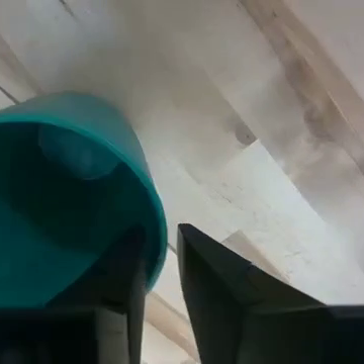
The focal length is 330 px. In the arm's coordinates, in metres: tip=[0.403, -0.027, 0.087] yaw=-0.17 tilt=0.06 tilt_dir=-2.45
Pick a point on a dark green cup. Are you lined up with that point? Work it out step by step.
Dark green cup: at (34, 197)
Spot straight below the gripper: (161, 150)
Gap right in the picture ≈ -0.066 m
Gap up in the picture ≈ -0.015 m
Picture right, in the arm's axes = (cos(yaw), sin(yaw)) = (cos(-0.17), sin(-0.17)) = (0.986, -0.169)
Picture up, in the arm's axes = (-sin(yaw), cos(yaw)) = (0.169, 0.986)
Move = gap right × picture right + gap up × picture up = -0.066 × (0.986, -0.169) + (-0.015) × (0.169, 0.986) = (-0.068, -0.004) m
Goal = tip + move = (0.403, -0.027) + (-0.068, -0.004) = (0.335, -0.031) m
Length of the move = √((-0.068)² + (-0.004)²) = 0.068 m
Lined up (within 0.02 m)? 0.068 ≥ 0.02, so no
